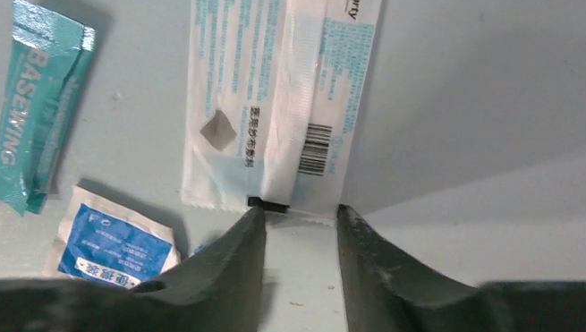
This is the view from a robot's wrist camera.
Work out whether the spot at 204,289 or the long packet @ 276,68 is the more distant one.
the long packet @ 276,68
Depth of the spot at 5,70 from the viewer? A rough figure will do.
approx. 0.13 m
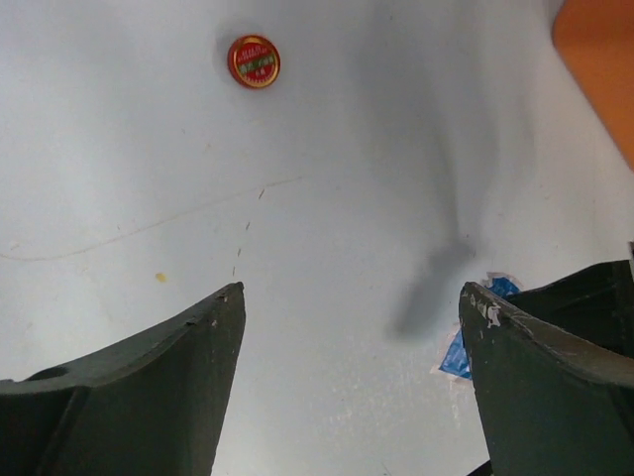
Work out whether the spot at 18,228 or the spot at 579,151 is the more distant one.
the spot at 579,151
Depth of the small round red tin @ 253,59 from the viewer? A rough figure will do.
approx. 0.22 m
